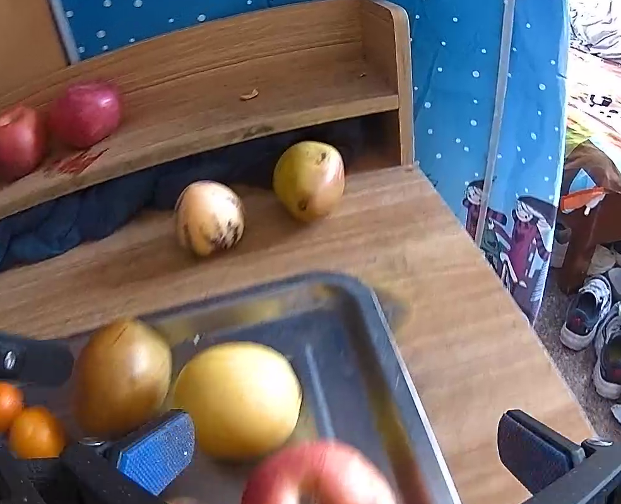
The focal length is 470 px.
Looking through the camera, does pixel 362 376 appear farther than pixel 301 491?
Yes

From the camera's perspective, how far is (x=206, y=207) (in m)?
0.324

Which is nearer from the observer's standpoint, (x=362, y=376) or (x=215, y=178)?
(x=362, y=376)

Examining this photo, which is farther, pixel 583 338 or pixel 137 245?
pixel 583 338

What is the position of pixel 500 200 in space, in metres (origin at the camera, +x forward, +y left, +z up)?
(0.541, -0.229, 0.066)

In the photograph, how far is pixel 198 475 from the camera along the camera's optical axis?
215 mm

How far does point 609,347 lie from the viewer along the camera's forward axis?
0.943 meters

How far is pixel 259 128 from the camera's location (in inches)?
14.34

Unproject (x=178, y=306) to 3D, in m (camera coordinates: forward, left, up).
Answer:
(0.293, 0.085, -0.033)

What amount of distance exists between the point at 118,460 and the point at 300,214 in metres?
0.261

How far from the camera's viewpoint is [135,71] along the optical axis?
408mm

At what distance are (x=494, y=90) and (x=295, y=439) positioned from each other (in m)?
0.391

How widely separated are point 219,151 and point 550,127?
13.08 inches

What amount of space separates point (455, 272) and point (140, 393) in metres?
0.204

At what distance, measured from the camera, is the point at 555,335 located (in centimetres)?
109.3

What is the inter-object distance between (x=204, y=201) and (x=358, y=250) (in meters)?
0.113

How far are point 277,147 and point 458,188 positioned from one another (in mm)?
261

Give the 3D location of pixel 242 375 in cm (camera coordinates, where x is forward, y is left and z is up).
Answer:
(19.9, 3.0, -5.3)

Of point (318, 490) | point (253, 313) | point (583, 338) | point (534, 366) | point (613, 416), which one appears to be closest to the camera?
point (318, 490)

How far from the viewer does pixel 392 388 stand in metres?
0.223

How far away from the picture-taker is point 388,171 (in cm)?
40.2

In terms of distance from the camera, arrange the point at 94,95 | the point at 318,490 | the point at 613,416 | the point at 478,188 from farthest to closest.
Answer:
the point at 613,416 > the point at 478,188 > the point at 94,95 > the point at 318,490

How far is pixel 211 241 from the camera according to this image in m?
0.330
